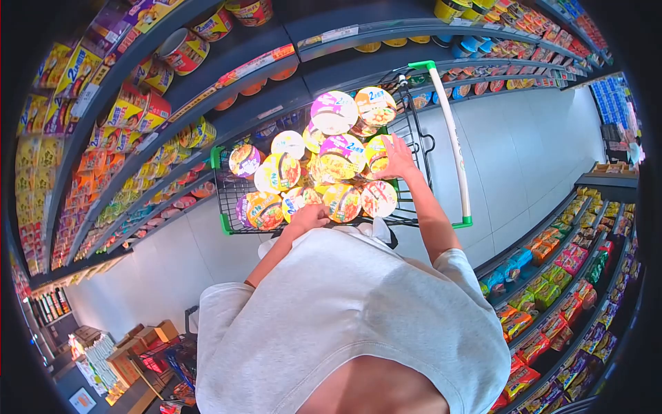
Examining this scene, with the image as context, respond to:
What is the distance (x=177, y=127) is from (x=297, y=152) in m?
0.459

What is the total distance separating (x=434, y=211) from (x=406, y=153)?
0.677 ft

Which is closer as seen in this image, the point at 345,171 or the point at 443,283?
the point at 443,283

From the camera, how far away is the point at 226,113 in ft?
2.503

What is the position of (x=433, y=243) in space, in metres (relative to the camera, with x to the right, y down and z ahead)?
(0.222, 0.067, 0.401)

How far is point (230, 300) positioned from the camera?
1.069 feet

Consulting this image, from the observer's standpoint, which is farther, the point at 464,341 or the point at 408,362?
the point at 464,341

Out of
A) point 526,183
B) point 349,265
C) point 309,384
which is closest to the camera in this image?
point 309,384

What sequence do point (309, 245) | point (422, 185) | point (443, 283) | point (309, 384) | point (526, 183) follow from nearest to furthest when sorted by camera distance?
point (309, 384) < point (443, 283) < point (309, 245) < point (422, 185) < point (526, 183)

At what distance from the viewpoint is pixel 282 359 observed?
0.185 m

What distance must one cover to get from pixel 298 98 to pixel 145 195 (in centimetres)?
95.3

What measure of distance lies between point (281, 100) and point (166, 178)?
644 mm

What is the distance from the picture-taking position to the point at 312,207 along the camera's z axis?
60.0cm

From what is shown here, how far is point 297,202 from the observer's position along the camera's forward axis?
0.705 metres

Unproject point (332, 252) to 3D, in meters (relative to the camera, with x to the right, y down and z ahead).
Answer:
(0.009, 0.075, 0.388)

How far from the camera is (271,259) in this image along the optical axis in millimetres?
457

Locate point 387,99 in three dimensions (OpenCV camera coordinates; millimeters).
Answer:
(195, -369, 602)

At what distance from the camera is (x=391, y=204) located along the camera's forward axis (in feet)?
2.446

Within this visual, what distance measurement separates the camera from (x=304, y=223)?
55.9cm

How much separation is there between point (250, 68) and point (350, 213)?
21.66 inches

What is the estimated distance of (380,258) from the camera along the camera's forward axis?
34.8 centimetres

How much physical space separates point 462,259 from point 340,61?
2.646ft

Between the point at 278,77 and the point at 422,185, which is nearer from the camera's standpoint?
the point at 422,185
